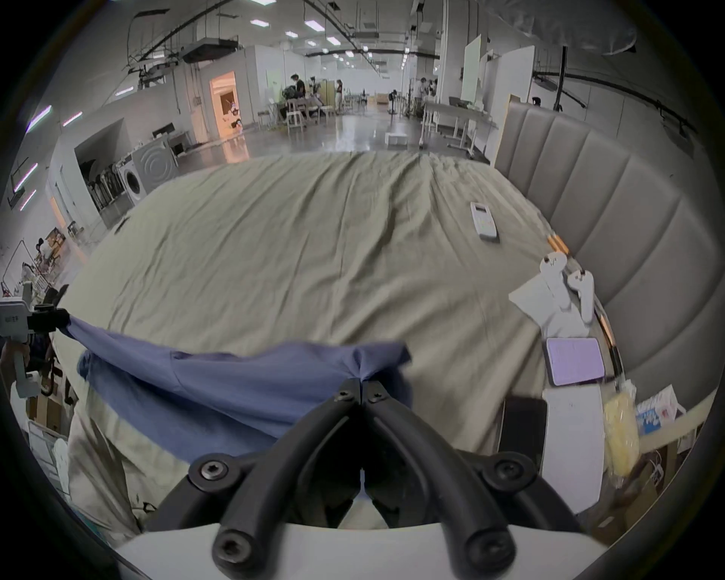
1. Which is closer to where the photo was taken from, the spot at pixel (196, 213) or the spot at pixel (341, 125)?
spot at pixel (196, 213)
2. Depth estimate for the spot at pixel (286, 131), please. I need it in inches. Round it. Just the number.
147
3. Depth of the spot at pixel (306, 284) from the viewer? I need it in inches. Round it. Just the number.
13
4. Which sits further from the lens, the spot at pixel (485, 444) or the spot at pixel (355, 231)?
spot at pixel (355, 231)
